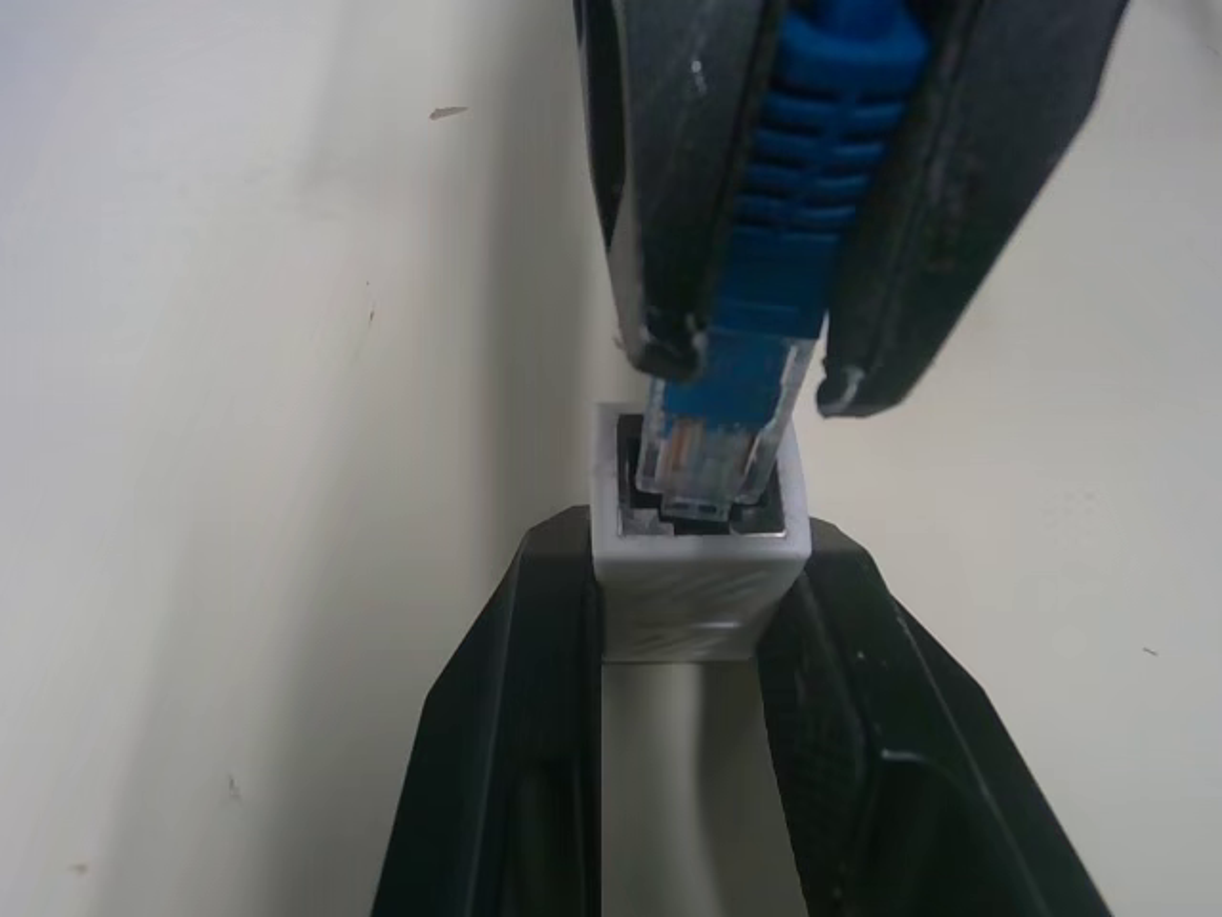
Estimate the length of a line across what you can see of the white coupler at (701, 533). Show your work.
True size ~ 2.1 cm
Edge pixels: (590, 533), (810, 533)
Apparent size = 810 - 590 = 220 px
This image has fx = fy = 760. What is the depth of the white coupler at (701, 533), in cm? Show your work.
Distance = focal length * true size / apparent size = 760 * 2.1 / 220 = 7.3 cm
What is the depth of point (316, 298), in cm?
12.0
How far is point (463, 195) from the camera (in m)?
0.13
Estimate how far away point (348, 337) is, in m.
0.12
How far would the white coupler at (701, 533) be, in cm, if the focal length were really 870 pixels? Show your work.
Distance = focal length * true size / apparent size = 870 * 2.1 / 220 = 8.3 cm
